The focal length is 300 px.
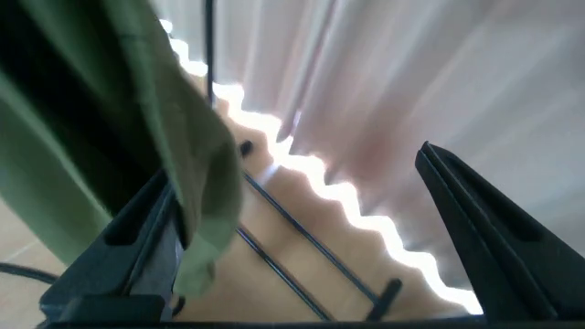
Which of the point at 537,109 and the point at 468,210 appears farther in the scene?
the point at 537,109

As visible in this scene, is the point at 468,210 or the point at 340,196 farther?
the point at 340,196

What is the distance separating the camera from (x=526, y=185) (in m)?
0.639

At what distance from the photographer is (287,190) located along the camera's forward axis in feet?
3.462

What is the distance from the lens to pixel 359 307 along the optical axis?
933mm

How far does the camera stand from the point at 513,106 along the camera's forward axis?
0.546 m

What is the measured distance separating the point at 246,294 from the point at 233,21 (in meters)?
0.797

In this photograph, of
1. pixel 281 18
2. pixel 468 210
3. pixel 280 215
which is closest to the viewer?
pixel 468 210

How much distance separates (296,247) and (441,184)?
33.61 inches

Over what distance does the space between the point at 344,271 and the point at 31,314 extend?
2.967 feet

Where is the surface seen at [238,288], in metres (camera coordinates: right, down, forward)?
(-0.163, 0.375, 0.897)

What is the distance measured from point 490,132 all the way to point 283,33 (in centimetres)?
52.8

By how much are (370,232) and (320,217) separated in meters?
0.185

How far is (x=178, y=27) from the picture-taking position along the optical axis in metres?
1.007

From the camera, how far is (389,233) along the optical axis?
1.052 m

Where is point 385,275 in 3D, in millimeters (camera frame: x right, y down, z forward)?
(313, 370, 989)

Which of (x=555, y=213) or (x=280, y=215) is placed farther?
(x=280, y=215)

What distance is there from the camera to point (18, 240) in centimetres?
86.5

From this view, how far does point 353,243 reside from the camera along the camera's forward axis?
3.312 ft

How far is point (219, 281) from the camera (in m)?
0.900

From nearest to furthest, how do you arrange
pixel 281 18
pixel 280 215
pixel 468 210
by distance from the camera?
pixel 468 210 < pixel 281 18 < pixel 280 215

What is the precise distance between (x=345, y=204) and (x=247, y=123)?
0.478 metres

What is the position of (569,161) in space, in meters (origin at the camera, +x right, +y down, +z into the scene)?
(0.521, -0.007, 0.549)
